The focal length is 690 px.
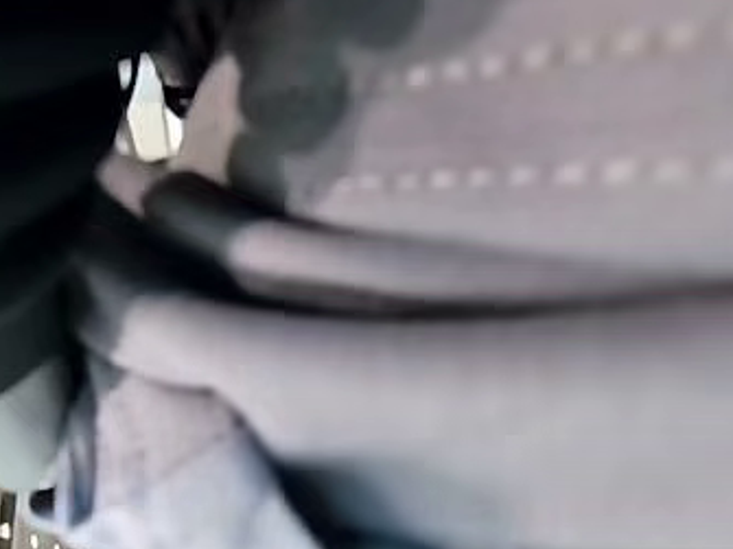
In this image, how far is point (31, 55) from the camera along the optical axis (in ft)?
0.21

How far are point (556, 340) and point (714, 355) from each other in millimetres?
14

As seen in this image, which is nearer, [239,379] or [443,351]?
[443,351]

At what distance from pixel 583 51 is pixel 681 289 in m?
0.03

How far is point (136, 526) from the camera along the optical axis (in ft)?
0.34

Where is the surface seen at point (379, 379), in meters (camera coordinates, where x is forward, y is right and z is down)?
(0.077, 0.001, 0.012)

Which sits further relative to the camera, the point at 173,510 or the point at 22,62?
the point at 173,510

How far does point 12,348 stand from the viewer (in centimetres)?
9.1

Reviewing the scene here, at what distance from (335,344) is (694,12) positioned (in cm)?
4.6

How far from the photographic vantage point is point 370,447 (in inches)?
3.11

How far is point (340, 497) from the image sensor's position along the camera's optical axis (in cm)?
8.9

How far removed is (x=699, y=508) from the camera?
78mm

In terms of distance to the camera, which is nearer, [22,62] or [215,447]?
[22,62]

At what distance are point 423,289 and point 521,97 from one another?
0.04 m

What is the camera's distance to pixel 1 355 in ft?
0.29

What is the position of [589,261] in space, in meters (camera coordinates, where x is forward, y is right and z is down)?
(0.077, 0.022, -0.001)

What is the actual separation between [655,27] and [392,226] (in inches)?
1.22

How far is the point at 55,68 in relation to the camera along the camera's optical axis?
6.5 cm

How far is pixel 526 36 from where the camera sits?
0.11 metres

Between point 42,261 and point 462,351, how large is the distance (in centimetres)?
5.3

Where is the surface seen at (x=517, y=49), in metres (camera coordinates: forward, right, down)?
(0.107, 0.020, -0.031)
